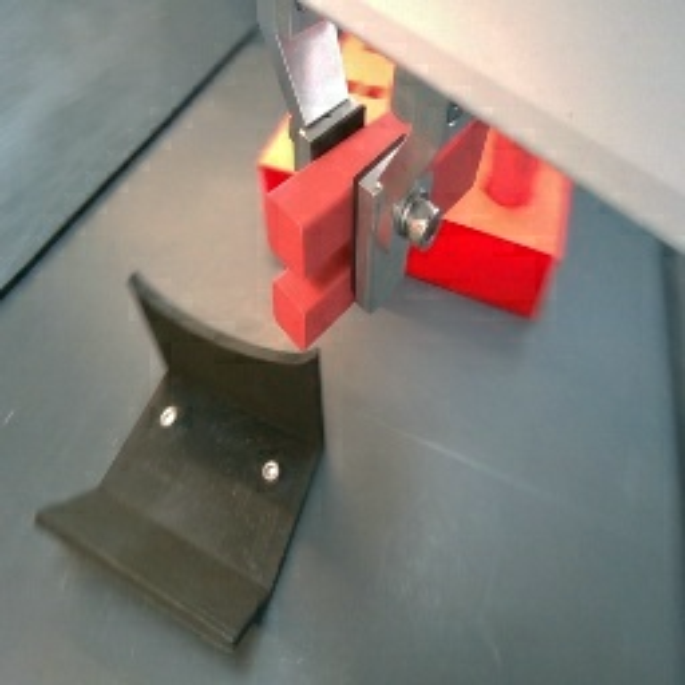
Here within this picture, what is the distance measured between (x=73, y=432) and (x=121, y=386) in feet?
0.121

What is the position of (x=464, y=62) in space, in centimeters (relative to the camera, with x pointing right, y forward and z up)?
(2.2, 7.1, 3.6)

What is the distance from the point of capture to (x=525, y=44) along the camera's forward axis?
0.209 feet

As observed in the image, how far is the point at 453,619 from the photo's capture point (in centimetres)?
22.0

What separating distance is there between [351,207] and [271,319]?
0.682 ft

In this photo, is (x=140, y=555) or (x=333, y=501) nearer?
(x=140, y=555)

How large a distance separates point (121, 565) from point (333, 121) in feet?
0.603

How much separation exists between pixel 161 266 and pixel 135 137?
147 mm

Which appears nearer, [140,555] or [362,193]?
[362,193]

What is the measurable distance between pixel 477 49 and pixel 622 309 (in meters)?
0.318

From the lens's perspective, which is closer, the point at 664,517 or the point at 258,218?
the point at 664,517

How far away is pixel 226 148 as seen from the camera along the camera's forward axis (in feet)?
1.428

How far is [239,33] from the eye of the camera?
544 mm

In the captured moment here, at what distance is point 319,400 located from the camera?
23.6 cm

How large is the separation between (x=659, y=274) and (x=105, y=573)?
1.406 ft

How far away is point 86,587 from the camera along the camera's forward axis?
233mm

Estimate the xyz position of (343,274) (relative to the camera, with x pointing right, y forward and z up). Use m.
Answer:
(0.003, 0.137, 0.017)

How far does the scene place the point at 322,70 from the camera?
13.0 centimetres

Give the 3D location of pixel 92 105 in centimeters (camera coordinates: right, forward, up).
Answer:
(-23.9, 40.8, 17.5)

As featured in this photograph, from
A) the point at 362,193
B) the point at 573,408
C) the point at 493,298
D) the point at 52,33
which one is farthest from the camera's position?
the point at 52,33

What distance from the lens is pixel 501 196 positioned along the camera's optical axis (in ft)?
0.980

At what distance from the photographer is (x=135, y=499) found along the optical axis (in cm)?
24.9

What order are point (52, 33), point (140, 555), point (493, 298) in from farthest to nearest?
1. point (52, 33)
2. point (493, 298)
3. point (140, 555)
